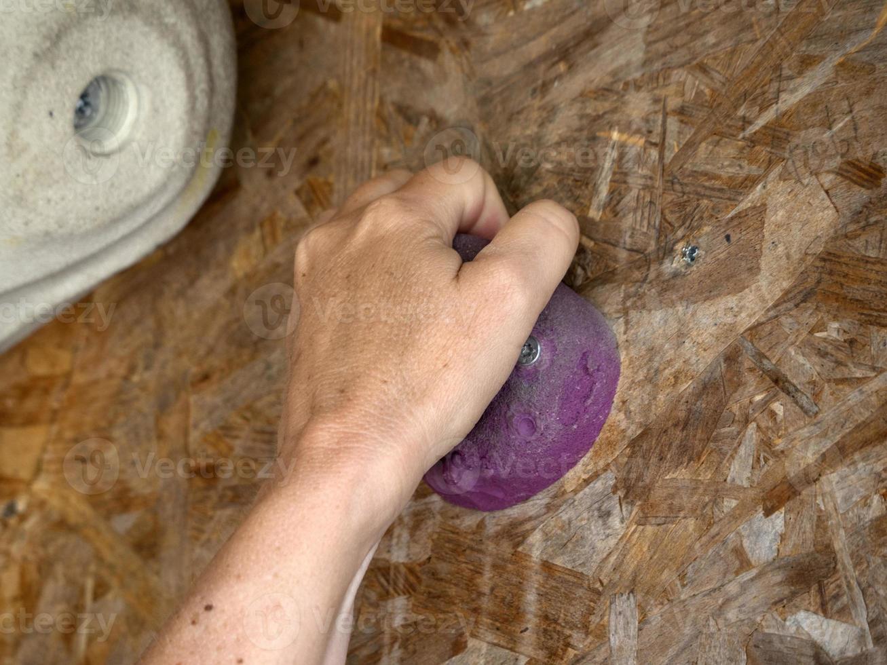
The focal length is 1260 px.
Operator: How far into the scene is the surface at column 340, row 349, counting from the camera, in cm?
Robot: Somewhere near 53.9 cm.
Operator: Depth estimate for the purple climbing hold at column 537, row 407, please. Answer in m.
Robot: About 0.566 m from the camera.
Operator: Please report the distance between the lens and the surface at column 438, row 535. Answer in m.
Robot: It's about 0.645 m away.
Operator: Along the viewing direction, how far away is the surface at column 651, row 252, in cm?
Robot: Roughly 59.7 cm from the viewpoint.
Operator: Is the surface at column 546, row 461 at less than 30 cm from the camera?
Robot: No
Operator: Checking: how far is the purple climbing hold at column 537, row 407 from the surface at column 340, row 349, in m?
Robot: My estimate is 0.094 m.
